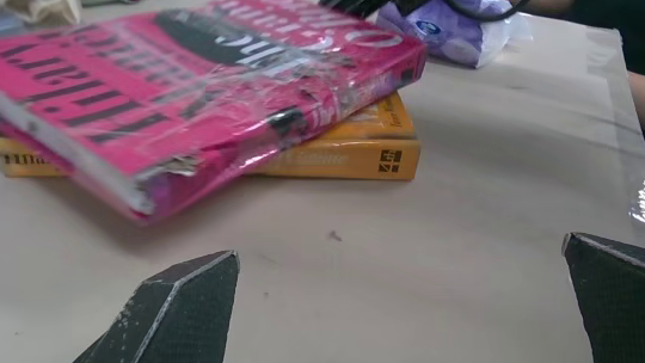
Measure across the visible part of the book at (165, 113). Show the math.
Physical size ≈ 23.4 cm
Endpoints: (20, 140), (423, 66)
Size in pixels = √((423 − 20)² + (140 − 66)²) = 410 px
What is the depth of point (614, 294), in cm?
8.0
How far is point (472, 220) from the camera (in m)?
0.246
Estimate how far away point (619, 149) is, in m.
0.338
